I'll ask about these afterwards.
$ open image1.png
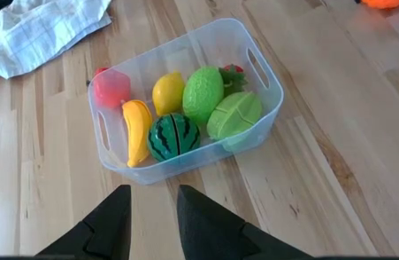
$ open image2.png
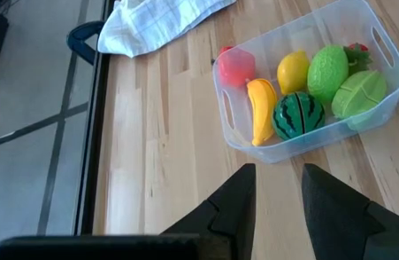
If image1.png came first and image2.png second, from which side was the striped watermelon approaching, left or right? left
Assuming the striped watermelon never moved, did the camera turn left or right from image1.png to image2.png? left
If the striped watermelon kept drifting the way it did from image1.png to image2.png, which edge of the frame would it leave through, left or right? right
